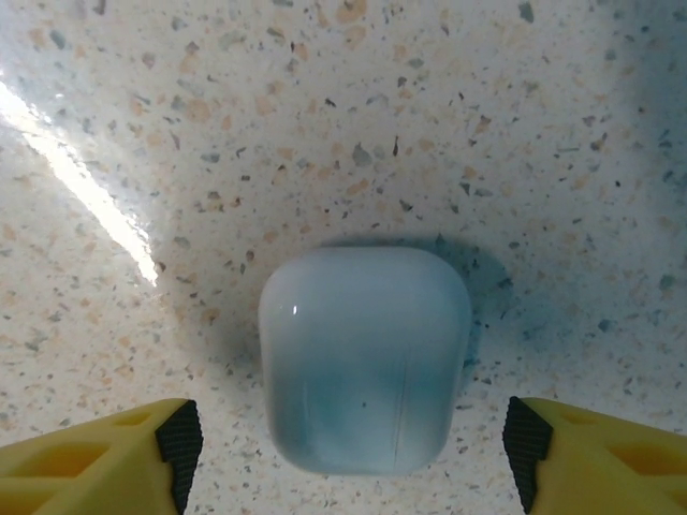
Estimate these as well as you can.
sensor-to-spot at pixel column 458, row 221 distance (centimetres): 9.3
dist the spot at pixel column 275, row 46 to the spot at pixel column 413, row 450 (centimetres): 9.1
the spot at pixel column 575, row 28 z-depth (centimetres): 7.6
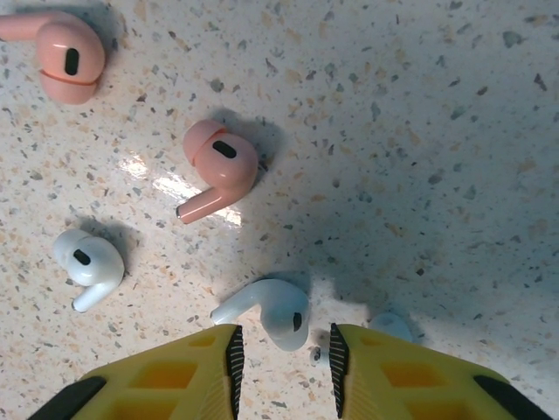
sensor-to-spot at pixel column 348, row 345 distance (centimetres): 7.4
dist the spot at pixel column 114, row 346 to the spot at pixel column 30, row 235 (centimetres): 5.1
the spot at pixel column 434, row 368 z-depth (centimetres): 6.5
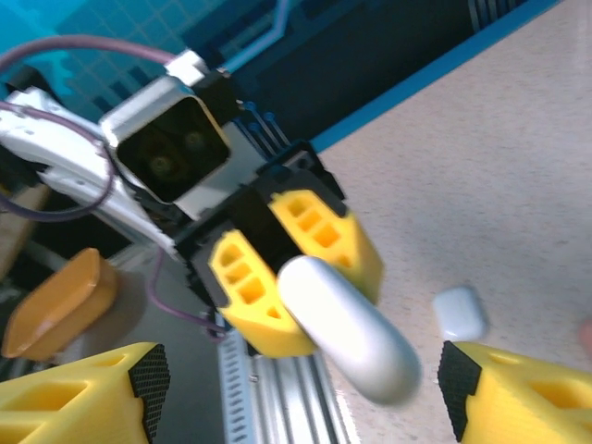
sensor-to-spot at pixel column 558, row 296 distance (centimetres): 35.5
dist the spot at pixel column 85, row 428 to the spot at pixel column 523, row 161 (centimetres): 53.7
the spot at pixel column 459, row 144 z-depth (centimetres): 54.1
